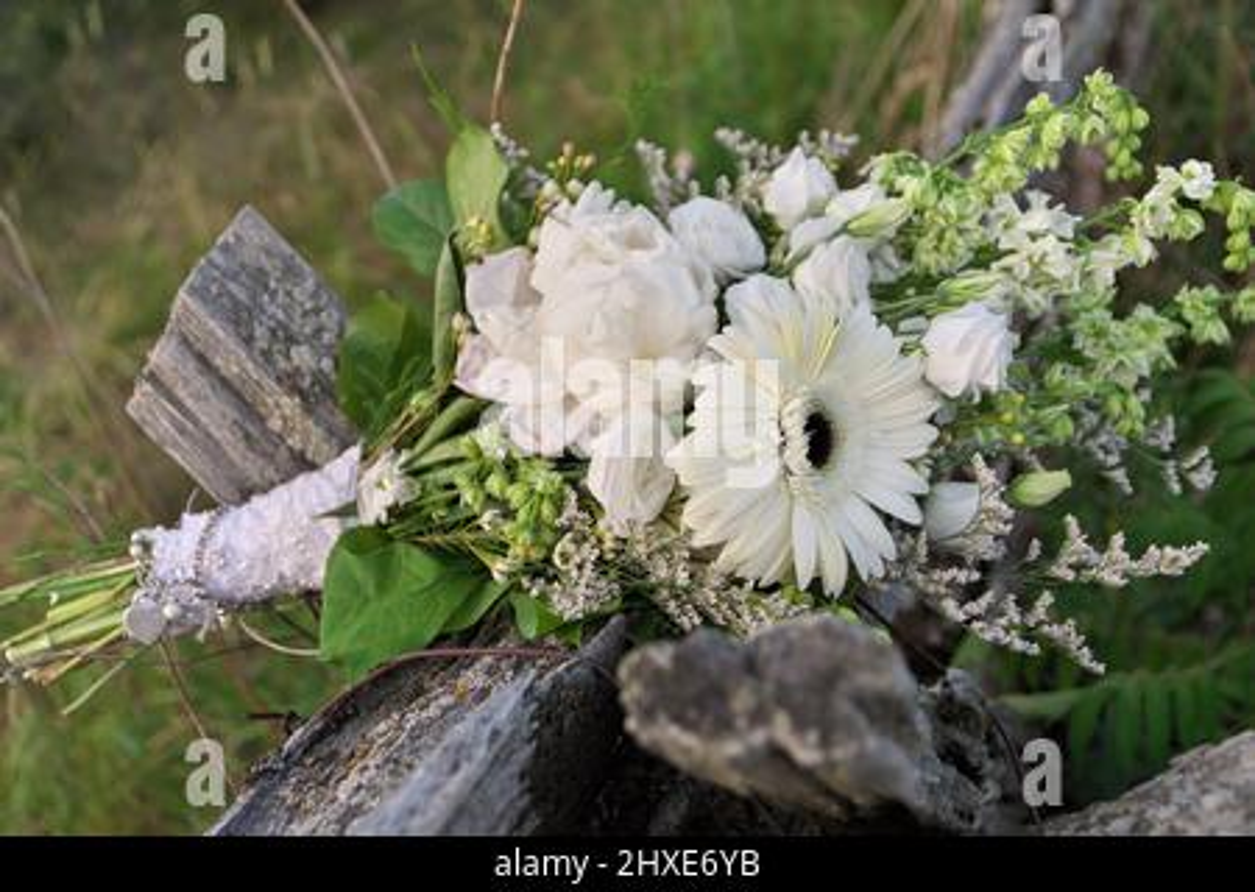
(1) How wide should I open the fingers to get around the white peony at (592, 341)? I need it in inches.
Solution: 4.4
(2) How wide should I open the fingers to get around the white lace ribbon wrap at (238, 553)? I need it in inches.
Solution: 1.6
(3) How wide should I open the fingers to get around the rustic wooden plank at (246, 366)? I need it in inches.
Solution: 2.9
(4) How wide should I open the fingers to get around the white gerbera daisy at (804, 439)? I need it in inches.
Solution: 3.7
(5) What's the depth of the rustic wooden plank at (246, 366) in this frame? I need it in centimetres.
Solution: 92.5
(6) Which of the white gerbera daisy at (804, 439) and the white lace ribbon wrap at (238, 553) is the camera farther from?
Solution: white lace ribbon wrap
